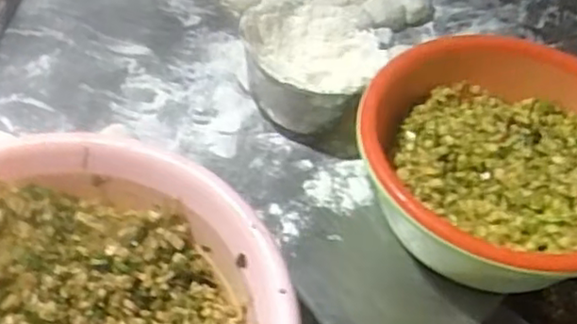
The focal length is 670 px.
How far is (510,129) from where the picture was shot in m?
0.67

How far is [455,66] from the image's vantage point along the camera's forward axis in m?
0.70

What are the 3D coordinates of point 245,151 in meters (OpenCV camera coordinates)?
(-0.046, -0.012, 0.716)

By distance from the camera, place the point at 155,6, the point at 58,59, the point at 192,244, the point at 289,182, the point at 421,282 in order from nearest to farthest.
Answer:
1. the point at 192,244
2. the point at 421,282
3. the point at 289,182
4. the point at 58,59
5. the point at 155,6

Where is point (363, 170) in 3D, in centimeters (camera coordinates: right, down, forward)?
(8.0, 0.8, 71.4)

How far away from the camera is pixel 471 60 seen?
2.277ft

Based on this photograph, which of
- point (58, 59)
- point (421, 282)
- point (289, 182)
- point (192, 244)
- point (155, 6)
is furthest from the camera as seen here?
point (155, 6)

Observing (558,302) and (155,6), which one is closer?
(558,302)

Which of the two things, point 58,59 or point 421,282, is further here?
point 58,59

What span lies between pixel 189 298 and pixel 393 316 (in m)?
0.19

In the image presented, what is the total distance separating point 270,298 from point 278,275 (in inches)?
0.67

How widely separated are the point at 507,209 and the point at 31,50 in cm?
56.0

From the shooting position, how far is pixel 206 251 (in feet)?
1.82

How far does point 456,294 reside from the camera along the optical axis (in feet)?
2.07

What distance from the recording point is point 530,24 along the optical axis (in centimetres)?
88.4

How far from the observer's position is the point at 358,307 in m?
0.61

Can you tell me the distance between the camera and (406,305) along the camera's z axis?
2.007 feet

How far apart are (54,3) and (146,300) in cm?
48.3

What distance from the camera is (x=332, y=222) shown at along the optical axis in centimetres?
67.3

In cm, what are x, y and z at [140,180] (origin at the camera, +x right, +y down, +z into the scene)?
(-12.3, 1.5, 55.9)

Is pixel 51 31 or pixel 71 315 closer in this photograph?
pixel 71 315

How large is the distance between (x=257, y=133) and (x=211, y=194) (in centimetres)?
21.0

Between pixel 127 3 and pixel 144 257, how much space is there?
1.421ft
